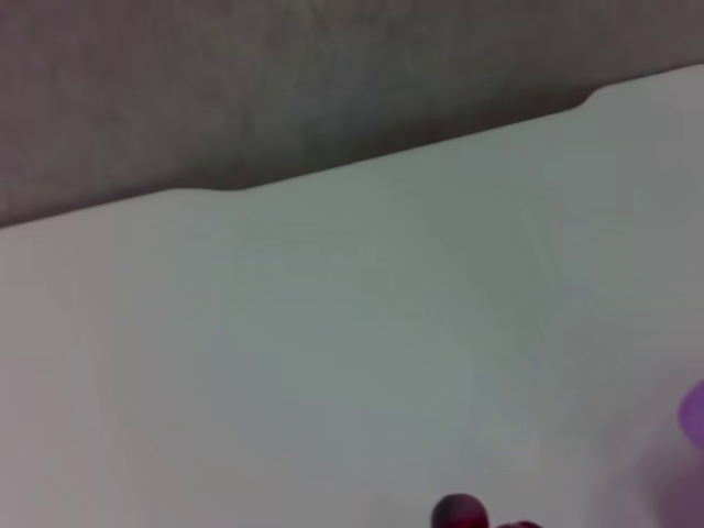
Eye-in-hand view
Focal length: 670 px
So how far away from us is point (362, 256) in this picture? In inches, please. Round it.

Approximately 18 inches.

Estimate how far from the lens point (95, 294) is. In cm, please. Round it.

Approximately 45 centimetres.

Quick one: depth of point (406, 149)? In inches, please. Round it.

Approximately 24 inches.

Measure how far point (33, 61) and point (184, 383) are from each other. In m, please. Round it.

Approximately 0.25 metres.

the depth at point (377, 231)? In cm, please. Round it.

Approximately 49 centimetres.

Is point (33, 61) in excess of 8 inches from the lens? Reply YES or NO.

YES.

